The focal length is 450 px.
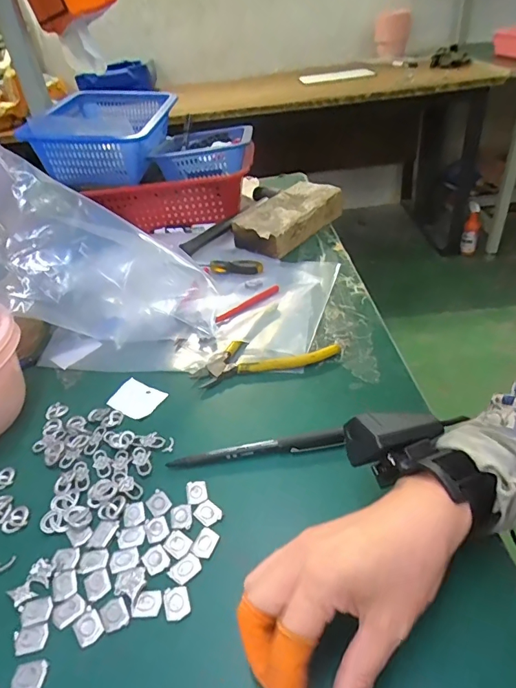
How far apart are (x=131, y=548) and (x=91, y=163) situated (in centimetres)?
56.4

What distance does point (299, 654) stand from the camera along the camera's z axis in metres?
0.220

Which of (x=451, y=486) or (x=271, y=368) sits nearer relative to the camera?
(x=451, y=486)

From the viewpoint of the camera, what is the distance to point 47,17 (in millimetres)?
688

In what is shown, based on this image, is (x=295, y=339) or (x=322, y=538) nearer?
(x=322, y=538)

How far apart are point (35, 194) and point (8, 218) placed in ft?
0.119

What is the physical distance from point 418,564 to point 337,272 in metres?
0.429

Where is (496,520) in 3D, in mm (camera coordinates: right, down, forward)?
(142, 105, 267)

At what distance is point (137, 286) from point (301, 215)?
0.269 metres

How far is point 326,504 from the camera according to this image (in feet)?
1.099

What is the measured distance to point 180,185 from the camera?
0.702m

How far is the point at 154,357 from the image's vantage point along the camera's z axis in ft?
1.681

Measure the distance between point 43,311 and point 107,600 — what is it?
30.3 cm

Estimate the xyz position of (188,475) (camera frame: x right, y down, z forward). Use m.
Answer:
(-0.057, 0.108, 0.370)

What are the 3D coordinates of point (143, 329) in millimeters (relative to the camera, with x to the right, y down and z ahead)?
(-139, -18, 544)

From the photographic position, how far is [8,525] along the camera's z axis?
13.95 inches

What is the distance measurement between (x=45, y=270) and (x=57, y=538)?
0.248m

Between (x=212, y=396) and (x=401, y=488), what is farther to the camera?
(x=212, y=396)

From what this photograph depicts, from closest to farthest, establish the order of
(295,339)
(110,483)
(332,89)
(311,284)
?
(110,483) → (295,339) → (311,284) → (332,89)

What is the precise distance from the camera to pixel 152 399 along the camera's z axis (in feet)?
1.484

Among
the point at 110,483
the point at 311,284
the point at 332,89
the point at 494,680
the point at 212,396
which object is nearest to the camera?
the point at 494,680

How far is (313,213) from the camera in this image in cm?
70.3

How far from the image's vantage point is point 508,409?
299mm
